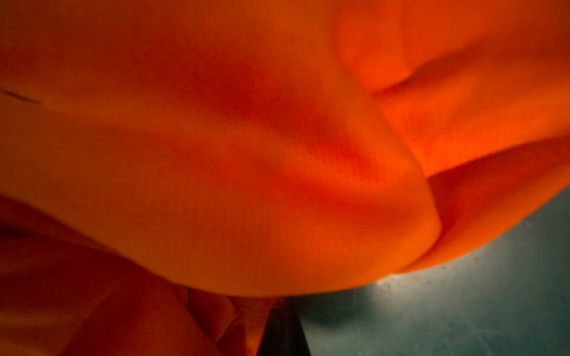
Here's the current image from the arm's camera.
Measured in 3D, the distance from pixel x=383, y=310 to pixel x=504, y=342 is 0.048 meters.
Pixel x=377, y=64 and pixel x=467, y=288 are 0.091 meters apart.
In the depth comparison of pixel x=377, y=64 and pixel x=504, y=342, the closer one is pixel x=377, y=64.
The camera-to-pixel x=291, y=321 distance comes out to 0.076 meters.
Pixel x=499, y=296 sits 0.080 meters from the camera.
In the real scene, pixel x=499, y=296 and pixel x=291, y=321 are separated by 0.085 meters, point to point.
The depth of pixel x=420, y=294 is 0.086 meters.
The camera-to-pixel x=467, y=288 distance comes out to 0.082 meters.
